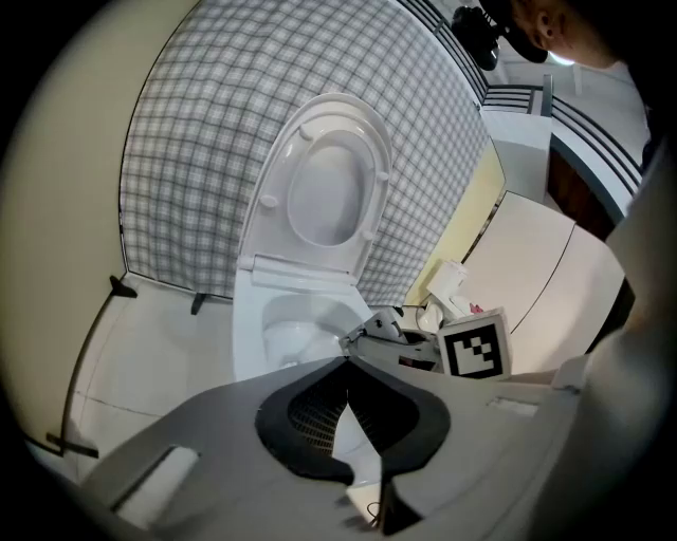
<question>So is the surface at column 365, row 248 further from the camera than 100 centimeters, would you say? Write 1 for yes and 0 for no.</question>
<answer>0</answer>
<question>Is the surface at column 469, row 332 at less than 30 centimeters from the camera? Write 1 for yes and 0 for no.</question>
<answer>1</answer>
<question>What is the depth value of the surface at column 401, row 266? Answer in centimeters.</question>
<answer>112.2 centimeters</answer>
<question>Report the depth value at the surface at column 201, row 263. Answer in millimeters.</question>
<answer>585 millimeters</answer>
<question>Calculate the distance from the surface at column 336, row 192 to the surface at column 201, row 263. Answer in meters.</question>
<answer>0.659 meters</answer>
